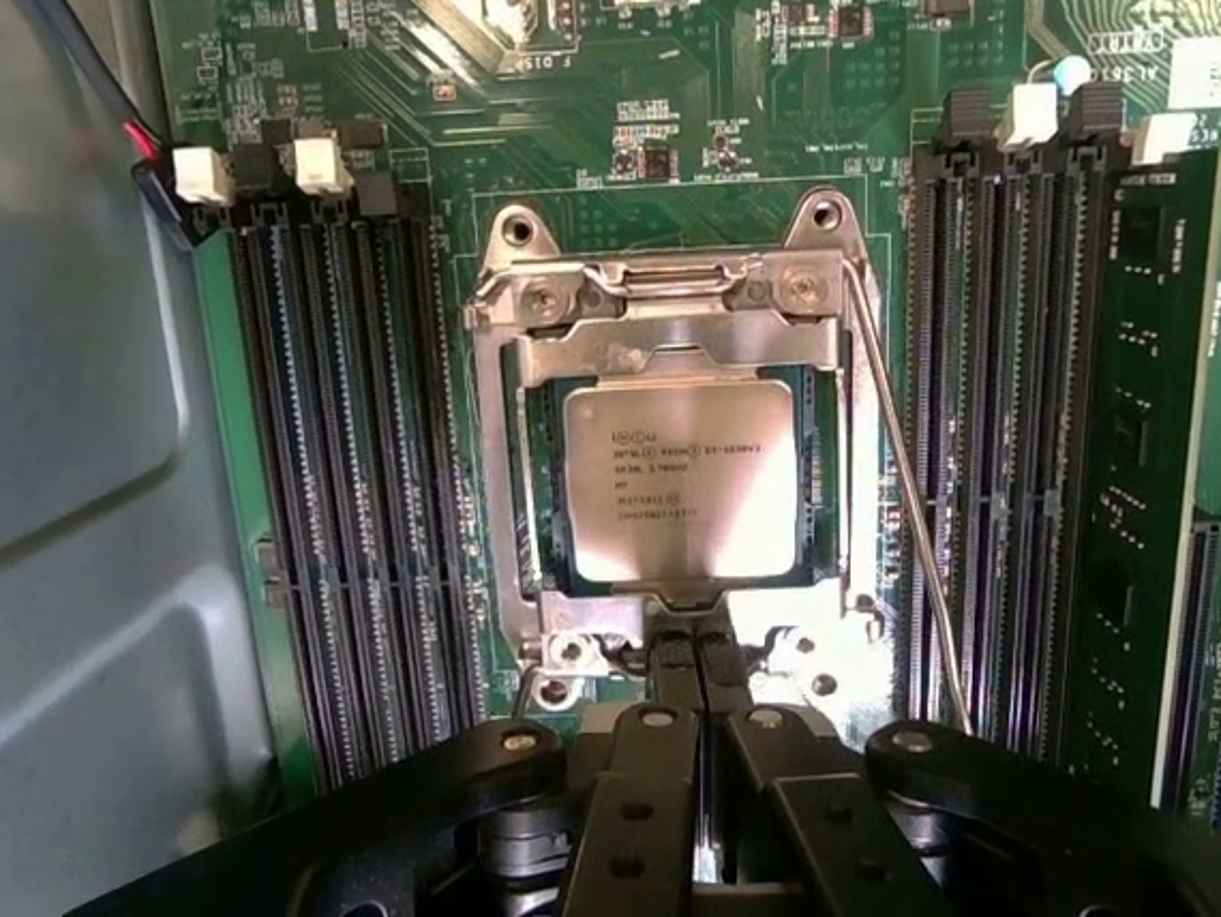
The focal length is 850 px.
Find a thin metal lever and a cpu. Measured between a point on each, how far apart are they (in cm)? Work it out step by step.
Thin metal lever: at (915, 508), depth ≈ 16.3 cm
Cpu: at (677, 483), depth ≈ 15.8 cm
Gap across the image ≈ 4.7 cm
Depth gap = 16.3 − 15.8 = 0.5 cm
Total distance = √(gap across the image² + depth gap²) = √(4.7² + 0.5²) = 4.7 cm
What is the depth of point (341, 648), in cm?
17.4
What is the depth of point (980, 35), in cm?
14.5
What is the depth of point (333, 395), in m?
0.160
